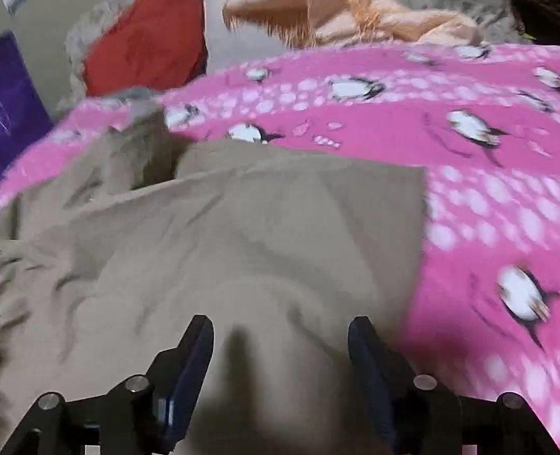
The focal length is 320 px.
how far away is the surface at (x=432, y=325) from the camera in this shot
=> About 15.7 cm.
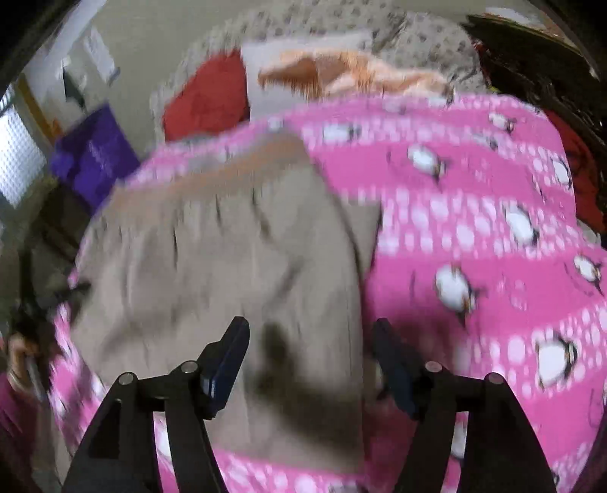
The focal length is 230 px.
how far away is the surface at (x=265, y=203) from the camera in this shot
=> About 20.8 cm.
